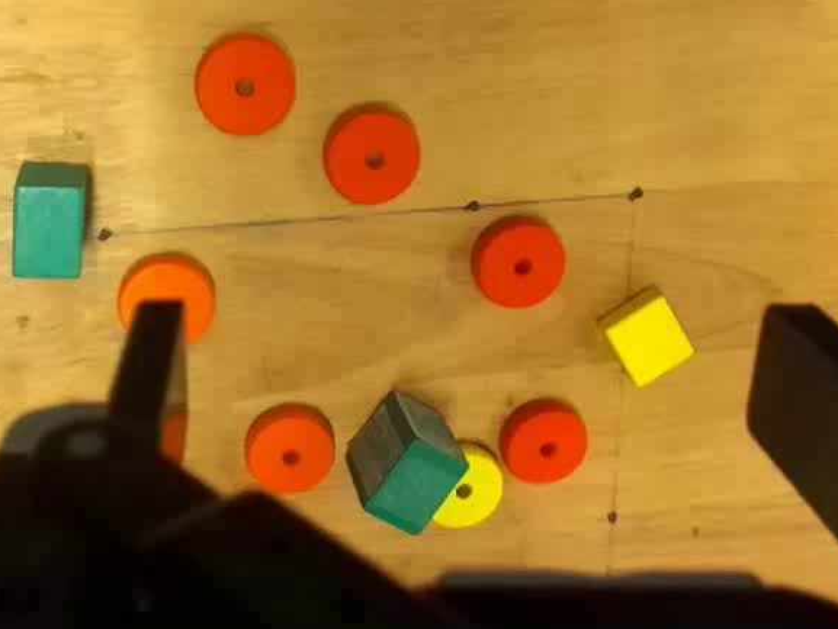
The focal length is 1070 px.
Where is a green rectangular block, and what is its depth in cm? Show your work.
Pixel: (55, 183)
Edge pixels: (15, 218), (86, 222)
Span in pixels = sqrt((86 - 15)**2 + (222 - 218)**2) = 71 px
Real span ~ 2.4 cm
Distance from the camera = focal length * real span / span in pixels = 1070 * 2.4 / 71 = 36.2 cm
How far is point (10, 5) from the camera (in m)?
0.375
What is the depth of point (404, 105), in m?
0.405
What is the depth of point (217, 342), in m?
0.425
